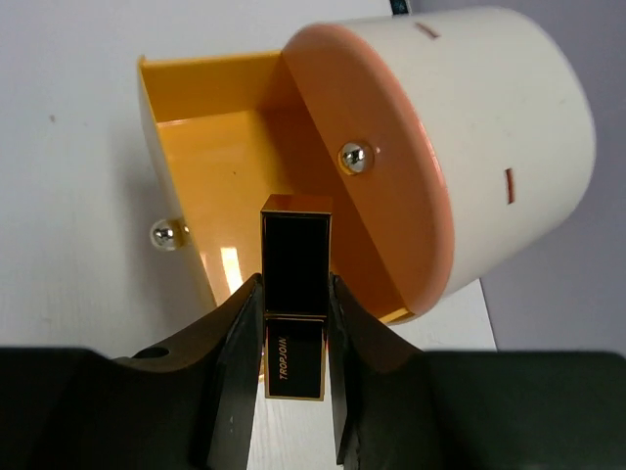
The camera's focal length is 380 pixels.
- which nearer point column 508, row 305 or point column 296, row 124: point column 296, row 124
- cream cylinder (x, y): column 489, row 117
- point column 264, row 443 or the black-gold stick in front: the black-gold stick
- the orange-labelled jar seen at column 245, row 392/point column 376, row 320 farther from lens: no orange-labelled jar visible
